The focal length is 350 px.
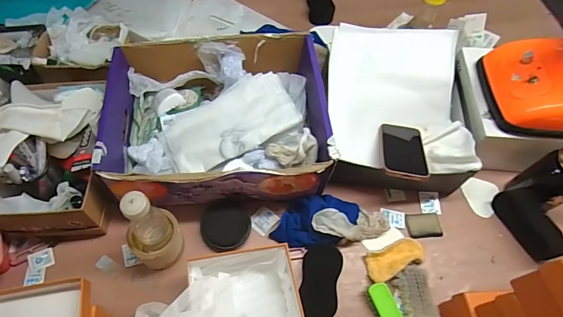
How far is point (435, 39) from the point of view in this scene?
0.773m

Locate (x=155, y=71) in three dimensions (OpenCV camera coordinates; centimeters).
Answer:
(-27.7, -19.0, 74.3)

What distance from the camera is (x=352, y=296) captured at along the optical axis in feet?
2.024

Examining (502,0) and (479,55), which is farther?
(502,0)

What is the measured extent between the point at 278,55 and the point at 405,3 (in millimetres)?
584

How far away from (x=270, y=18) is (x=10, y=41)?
66.2 cm

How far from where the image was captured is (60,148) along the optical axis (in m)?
0.624

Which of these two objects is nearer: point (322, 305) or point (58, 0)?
point (322, 305)

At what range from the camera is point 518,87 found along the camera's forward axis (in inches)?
26.41

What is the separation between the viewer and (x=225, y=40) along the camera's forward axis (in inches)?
28.65

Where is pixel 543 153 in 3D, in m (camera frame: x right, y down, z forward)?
(0.450, -0.006, 0.698)

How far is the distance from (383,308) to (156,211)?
406 millimetres

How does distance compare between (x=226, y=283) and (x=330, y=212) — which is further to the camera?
(x=330, y=212)

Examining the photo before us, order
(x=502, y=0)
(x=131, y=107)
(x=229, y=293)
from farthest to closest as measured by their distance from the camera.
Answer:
(x=502, y=0), (x=131, y=107), (x=229, y=293)

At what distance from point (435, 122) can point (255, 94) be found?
13.89 inches

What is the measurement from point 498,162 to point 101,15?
3.006ft

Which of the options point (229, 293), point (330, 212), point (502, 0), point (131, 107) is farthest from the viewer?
point (502, 0)

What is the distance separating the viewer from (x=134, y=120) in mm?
726

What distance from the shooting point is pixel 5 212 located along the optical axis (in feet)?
1.722

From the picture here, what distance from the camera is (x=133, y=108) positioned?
725 millimetres

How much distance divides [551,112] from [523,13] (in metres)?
0.556

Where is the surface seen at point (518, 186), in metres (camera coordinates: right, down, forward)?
(0.431, 0.056, 0.728)

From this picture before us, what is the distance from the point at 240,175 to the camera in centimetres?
58.2
